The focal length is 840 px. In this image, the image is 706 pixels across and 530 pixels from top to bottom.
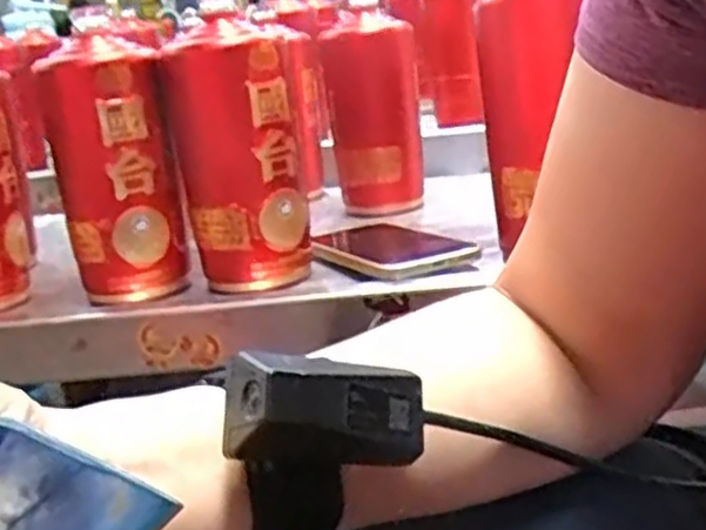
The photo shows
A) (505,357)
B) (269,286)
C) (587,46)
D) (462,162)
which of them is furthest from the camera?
(462,162)

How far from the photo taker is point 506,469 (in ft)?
1.106

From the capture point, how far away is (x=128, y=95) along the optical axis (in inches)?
21.78

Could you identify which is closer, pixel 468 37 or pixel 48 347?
pixel 48 347

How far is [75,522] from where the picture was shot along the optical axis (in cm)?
23.2

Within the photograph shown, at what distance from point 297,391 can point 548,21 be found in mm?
332

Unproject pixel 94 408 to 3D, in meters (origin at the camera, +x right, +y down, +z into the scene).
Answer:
(-0.089, 0.050, 0.292)

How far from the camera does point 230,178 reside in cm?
59.4

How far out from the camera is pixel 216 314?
533mm

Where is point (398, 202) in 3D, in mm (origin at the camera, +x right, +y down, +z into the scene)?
(42, -57, 769)

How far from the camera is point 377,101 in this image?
75.0 centimetres

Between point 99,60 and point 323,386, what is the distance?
14.67 inches

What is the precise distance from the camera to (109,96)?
54.6 cm

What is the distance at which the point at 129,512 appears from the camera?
23.7 centimetres

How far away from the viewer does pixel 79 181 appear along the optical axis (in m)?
0.561

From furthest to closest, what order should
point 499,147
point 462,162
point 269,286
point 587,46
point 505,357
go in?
point 462,162 > point 269,286 > point 499,147 > point 505,357 > point 587,46

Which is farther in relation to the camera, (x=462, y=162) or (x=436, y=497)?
(x=462, y=162)

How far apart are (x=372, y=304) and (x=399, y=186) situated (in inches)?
10.45

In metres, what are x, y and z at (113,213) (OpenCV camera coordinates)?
(-0.158, -0.034, 0.556)

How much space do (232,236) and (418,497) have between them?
0.890 feet

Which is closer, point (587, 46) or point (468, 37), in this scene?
point (587, 46)

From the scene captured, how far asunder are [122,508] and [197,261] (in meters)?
0.377

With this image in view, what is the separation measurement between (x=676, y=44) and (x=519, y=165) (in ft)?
0.762
